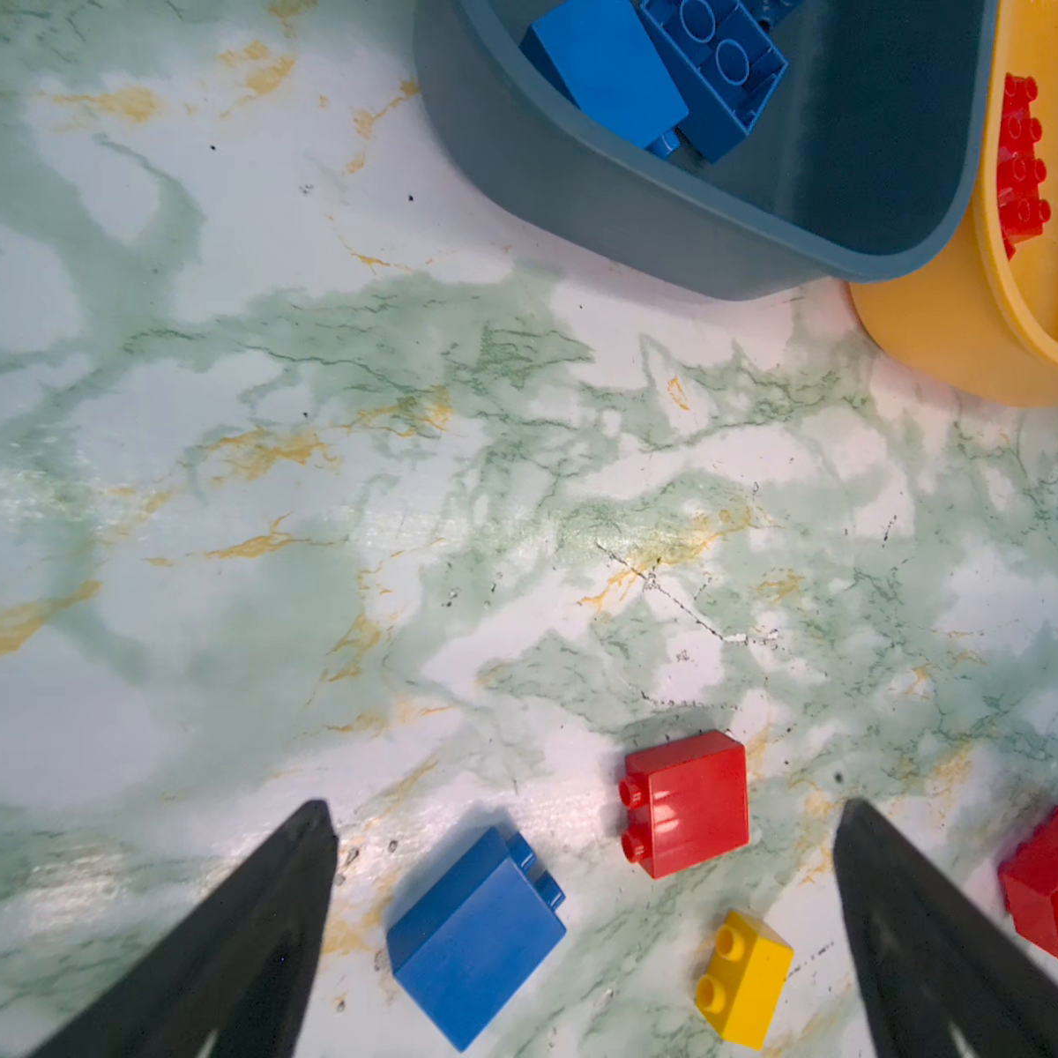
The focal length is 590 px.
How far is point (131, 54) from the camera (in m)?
0.142
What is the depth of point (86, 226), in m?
0.138
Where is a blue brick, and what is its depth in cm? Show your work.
Position in the image: (477, 935)
Edge pixels: (432, 887), (526, 979)
Apparent size = √((526 - 432)² + (979 - 887)²) = 132 px
Real size ≈ 3.6 cm
Distance = focal length · real size / apparent size = 590 · 3.6 / 132 = 16.1 cm
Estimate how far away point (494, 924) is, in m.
0.165
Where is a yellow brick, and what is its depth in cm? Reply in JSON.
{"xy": [741, 986], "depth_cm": 19.9}
